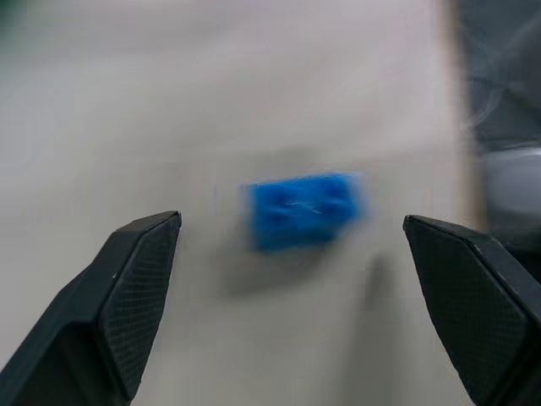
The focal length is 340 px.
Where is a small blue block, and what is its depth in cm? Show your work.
Position in the image: (297, 211)
Edge pixels: (251, 218), (356, 203)
Size in the image = sqrt((356 - 251)^2 + (218 - 203)^2) = 106 px
Physical size ≈ 3.2 cm
Depth = focal length * physical size / size in the image = 340 * 3.2 / 106 = 10.3 cm
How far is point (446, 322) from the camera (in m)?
0.077
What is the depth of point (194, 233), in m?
0.112
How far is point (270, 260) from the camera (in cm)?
11.2
